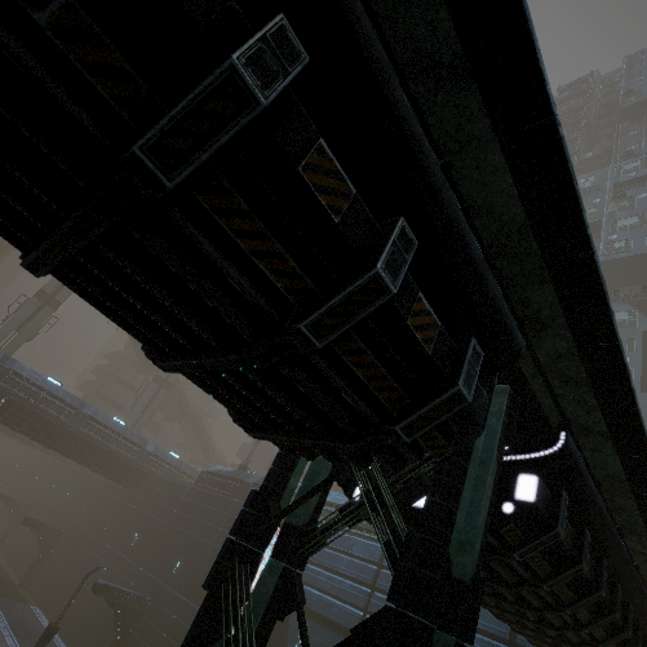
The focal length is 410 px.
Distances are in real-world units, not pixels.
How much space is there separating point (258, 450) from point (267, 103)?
53.5 m

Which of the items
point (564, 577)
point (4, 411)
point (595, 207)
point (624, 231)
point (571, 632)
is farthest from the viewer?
point (595, 207)

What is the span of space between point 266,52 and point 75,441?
121 ft

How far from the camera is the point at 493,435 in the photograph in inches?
196

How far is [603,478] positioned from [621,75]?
73.1 metres

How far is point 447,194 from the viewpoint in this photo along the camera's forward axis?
321cm

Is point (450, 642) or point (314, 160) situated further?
point (450, 642)

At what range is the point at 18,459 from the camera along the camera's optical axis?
6081 centimetres

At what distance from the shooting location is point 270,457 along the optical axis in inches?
1967

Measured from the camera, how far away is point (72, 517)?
128 ft

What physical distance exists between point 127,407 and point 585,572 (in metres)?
60.8

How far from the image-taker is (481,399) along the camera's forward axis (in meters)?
3.88

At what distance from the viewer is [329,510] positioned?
21981 mm

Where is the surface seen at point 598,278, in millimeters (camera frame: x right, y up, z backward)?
(2501, 397, -3691)

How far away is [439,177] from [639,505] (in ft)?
22.4

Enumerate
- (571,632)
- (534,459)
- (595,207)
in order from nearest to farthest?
(534,459) → (571,632) → (595,207)

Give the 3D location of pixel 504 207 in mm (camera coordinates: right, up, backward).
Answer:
(1560, 983, -3573)

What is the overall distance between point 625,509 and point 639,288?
3723cm

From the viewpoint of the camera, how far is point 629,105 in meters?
52.3

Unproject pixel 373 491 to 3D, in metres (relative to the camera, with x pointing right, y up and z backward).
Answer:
(0.57, -1.91, -4.52)

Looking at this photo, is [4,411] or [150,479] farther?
[150,479]

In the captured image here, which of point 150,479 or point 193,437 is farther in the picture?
point 193,437

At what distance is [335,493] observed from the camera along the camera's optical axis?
75.6ft
